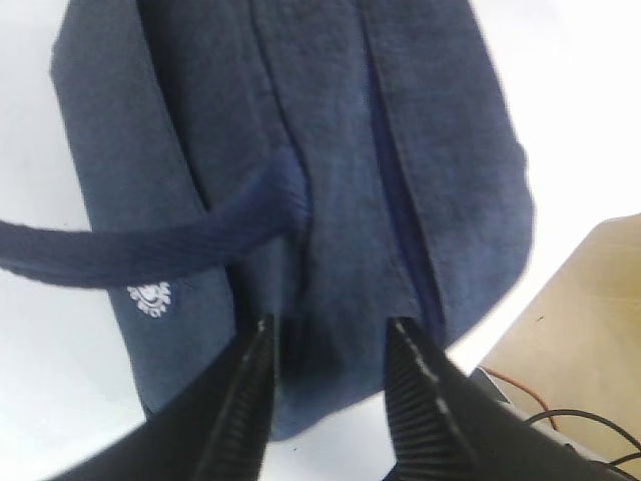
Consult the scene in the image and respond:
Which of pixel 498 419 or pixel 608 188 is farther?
pixel 608 188

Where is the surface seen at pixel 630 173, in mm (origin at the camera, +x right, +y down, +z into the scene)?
(264, -43, 423)

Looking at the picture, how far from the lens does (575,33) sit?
447mm

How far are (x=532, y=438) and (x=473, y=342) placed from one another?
0.306 meters

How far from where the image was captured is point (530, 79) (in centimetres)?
42.5

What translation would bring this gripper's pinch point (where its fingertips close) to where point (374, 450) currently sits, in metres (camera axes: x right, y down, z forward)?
(0.033, 0.116, 0.204)

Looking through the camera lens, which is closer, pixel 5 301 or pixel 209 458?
pixel 209 458

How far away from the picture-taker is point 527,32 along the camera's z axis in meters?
0.436

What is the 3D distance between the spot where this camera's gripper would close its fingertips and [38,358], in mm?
249

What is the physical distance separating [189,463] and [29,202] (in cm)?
30.5

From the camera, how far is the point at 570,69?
1.432ft

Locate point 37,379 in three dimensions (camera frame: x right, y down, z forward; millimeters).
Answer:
(-167, 91, 293)

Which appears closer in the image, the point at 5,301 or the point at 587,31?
the point at 5,301

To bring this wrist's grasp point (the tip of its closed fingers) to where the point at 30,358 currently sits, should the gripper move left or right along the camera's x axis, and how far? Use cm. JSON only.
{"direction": "left", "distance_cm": 17.4}

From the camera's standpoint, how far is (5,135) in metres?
0.322

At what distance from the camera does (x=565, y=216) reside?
39.9 centimetres

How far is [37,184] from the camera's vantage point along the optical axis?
31.9 centimetres

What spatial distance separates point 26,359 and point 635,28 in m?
0.565

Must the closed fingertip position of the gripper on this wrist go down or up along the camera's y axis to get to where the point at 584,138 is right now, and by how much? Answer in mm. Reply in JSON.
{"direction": "up", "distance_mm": 104}

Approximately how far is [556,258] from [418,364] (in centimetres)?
34.0

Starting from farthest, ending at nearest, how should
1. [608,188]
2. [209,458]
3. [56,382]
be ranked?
[608,188] → [56,382] → [209,458]

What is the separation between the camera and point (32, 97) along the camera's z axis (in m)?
0.331

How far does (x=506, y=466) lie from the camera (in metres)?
0.063

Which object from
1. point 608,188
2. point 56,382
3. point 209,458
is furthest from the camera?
point 608,188

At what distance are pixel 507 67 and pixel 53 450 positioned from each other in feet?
1.414

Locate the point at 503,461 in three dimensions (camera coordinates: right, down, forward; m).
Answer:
(0.023, 0.030, 0.064)

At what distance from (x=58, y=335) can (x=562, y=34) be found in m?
0.465
